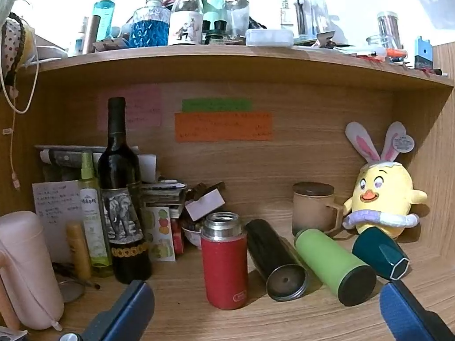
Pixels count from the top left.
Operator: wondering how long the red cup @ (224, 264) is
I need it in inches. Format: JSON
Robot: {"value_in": 5.3}
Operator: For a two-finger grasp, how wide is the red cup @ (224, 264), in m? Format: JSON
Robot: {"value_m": 0.059}
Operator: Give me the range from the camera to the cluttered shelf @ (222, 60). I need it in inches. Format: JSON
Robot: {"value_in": 13.7}
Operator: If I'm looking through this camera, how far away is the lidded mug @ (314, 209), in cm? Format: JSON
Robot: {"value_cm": 55.0}
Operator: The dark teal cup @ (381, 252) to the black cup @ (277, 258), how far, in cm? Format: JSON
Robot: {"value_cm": 17.9}
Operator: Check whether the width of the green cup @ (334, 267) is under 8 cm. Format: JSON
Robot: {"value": true}
